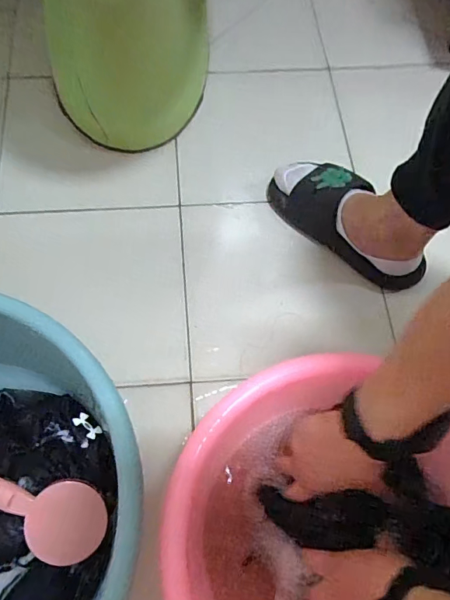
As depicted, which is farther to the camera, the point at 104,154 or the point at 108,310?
the point at 104,154

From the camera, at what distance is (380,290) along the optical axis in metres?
0.68

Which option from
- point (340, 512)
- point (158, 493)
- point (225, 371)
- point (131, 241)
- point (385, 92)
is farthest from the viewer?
point (385, 92)

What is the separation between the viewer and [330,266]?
2.278 feet

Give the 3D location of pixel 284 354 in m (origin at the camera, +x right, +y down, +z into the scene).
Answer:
(0.085, 0.080, 0.632)

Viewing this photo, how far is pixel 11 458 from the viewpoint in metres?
0.49

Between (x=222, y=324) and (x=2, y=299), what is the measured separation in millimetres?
301

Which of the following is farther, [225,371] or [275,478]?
[225,371]

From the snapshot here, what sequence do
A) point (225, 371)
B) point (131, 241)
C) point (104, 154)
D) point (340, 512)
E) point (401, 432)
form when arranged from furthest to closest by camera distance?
point (104, 154) > point (131, 241) > point (225, 371) > point (340, 512) > point (401, 432)

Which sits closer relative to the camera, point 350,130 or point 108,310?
point 108,310

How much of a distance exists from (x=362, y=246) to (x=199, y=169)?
51.6 cm

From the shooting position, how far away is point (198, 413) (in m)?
0.59

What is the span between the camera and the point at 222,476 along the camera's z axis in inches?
20.08

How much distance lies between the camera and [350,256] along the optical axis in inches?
26.94

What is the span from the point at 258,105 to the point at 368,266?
461 millimetres

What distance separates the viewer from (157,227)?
696mm

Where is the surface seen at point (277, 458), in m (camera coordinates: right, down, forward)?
(0.064, 0.192, 0.520)

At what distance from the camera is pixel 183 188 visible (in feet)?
3.51

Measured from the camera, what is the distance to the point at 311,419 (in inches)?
18.75

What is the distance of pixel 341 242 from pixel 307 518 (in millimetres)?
397

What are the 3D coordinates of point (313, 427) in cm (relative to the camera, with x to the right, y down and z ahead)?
(9.5, 13.8, 46.8)

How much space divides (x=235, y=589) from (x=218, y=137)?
866 millimetres

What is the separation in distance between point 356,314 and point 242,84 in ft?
1.74
